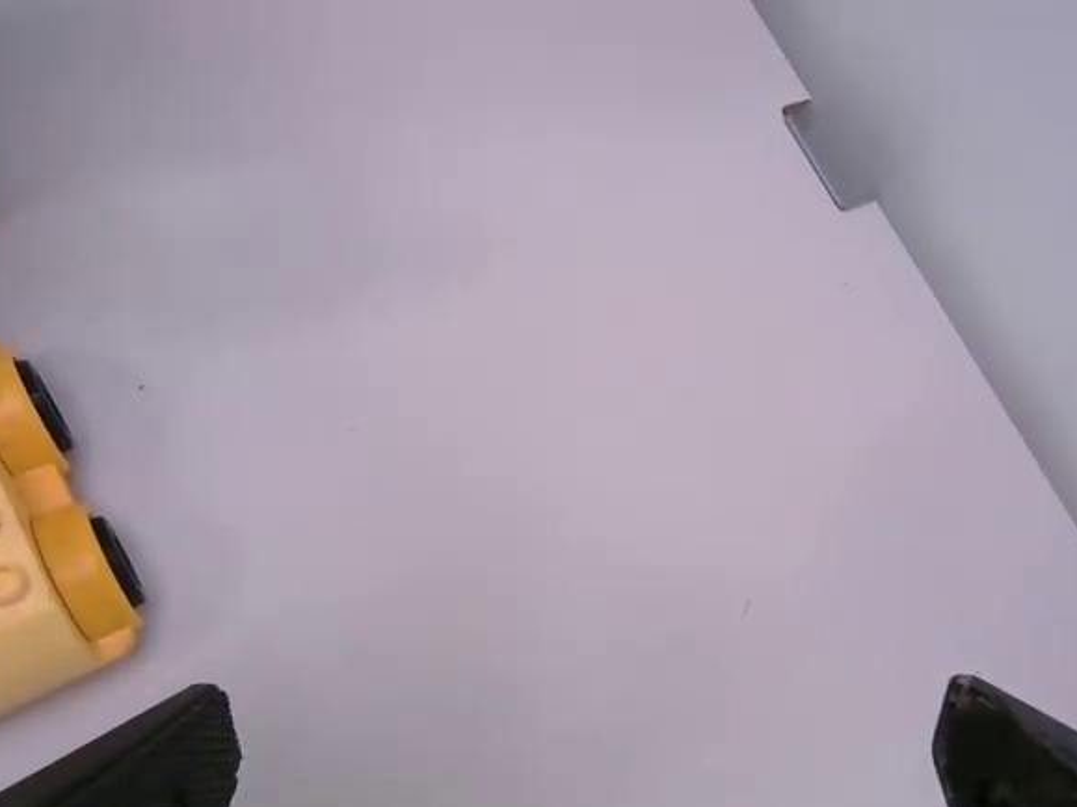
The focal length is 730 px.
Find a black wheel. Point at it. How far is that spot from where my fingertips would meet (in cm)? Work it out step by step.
Where the fingertips would meet: at (584, 722), depth ~ 9.5 cm
Black wheel: at (41, 398), depth ~ 19.2 cm
Ahead = object depth - fingertip depth = 19.2 - 9.5 = 9.7 cm
Right of the fingertips ~ -14.4 cm
Down from the fingertips ~ -5.0 cm
Distance = sqrt(ahead**2 + right**2 + down**2) = sqrt(9.7**2 + (-14.4)**2 + (-5.0)**2) = 18.1 cm
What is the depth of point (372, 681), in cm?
22.4
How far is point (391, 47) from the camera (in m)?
0.297
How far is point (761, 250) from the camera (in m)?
0.349
